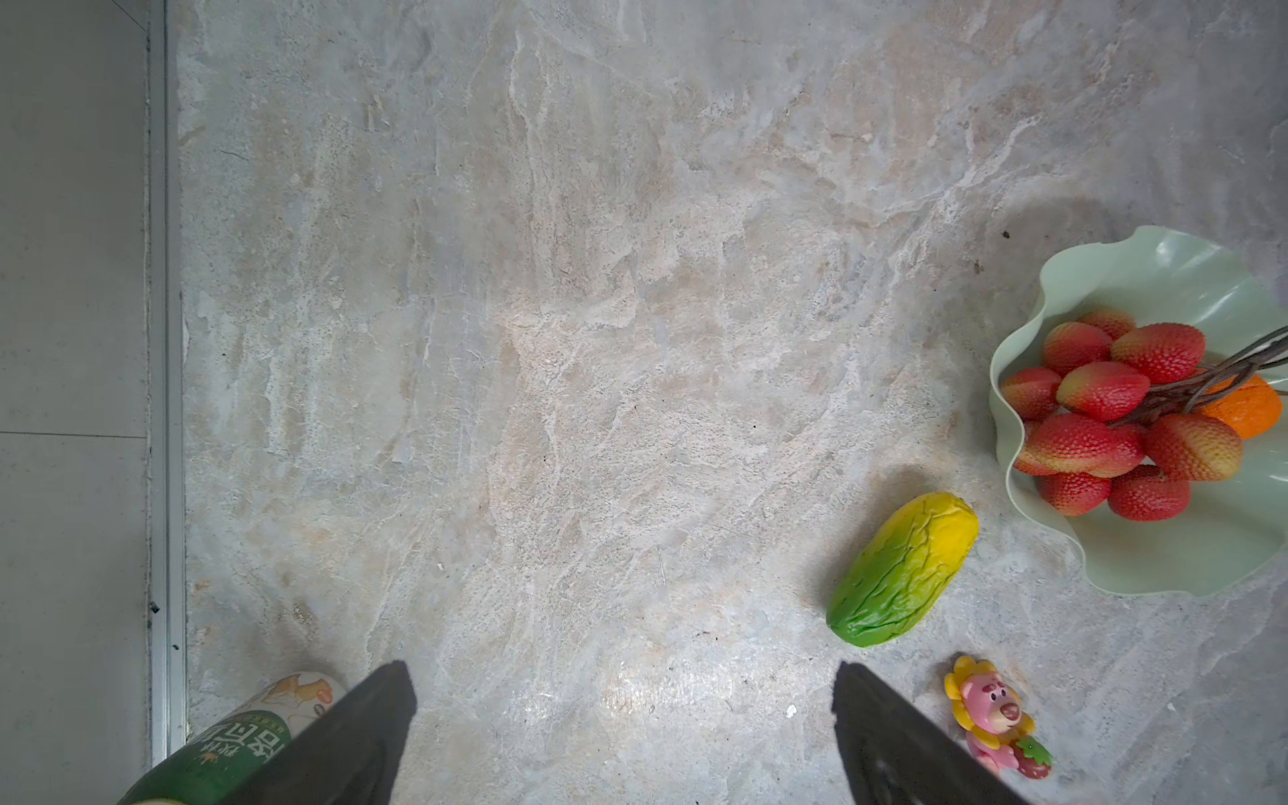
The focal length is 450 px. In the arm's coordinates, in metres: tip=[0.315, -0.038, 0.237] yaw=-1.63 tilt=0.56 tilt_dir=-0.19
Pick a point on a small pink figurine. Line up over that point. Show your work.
Small pink figurine: at (995, 722)
Where the gripper would land: (593, 528)
Error right in the image: about 0.281 m
Error up in the image: about -0.126 m
Image right, in the arm's axes = (cos(yaw), sin(yaw)) = (cos(-1.63), sin(-1.63)) = (-0.059, -0.998)
Image up, in the arm's axes = (-sin(yaw), cos(yaw)) = (0.998, -0.059)
Move = error right * image right + error up * image up = 0.281 * (-0.059, -0.998) + (-0.126) * (0.998, -0.059) = (-0.142, -0.273) m
Target = tip + move = (0.315, -0.038) + (-0.142, -0.273) = (0.173, -0.311) m
Distance to move = sqrt((-0.142)^2 + (-0.273)^2) = 0.308 m
Lined up to begin with (within 0.02 m)? 0.308 >= 0.02, so no
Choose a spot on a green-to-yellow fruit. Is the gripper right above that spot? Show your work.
Green-to-yellow fruit: at (896, 579)
Where the gripper would land: (593, 528)
Error right in the image: about 0.201 m
Error up in the image: about -0.030 m
Image right, in the arm's axes = (cos(yaw), sin(yaw)) = (cos(-1.63), sin(-1.63)) = (-0.059, -0.998)
Image up, in the arm's axes = (-sin(yaw), cos(yaw)) = (0.998, -0.059)
Move = error right * image right + error up * image up = 0.201 * (-0.059, -0.998) + (-0.030) * (0.998, -0.059) = (-0.042, -0.199) m
Target = tip + move = (0.315, -0.038) + (-0.042, -0.199) = (0.273, -0.237) m
Distance to move = sqrt((-0.042)^2 + (-0.199)^2) = 0.203 m
Lined up (within 0.02 m)? 0.203 >= 0.02, so no
